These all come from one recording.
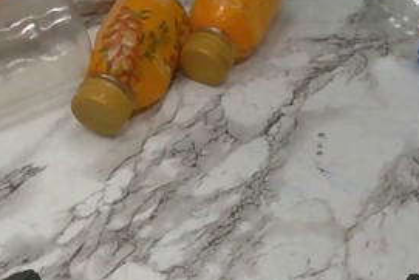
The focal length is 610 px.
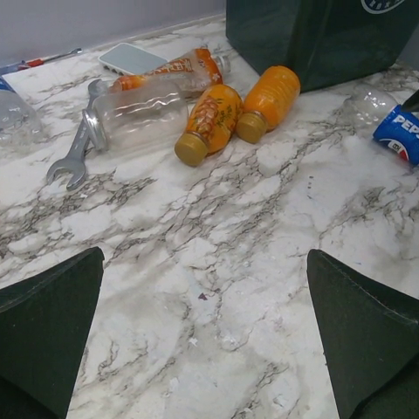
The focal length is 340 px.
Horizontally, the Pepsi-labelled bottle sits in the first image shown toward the right.
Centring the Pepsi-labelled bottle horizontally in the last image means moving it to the right.
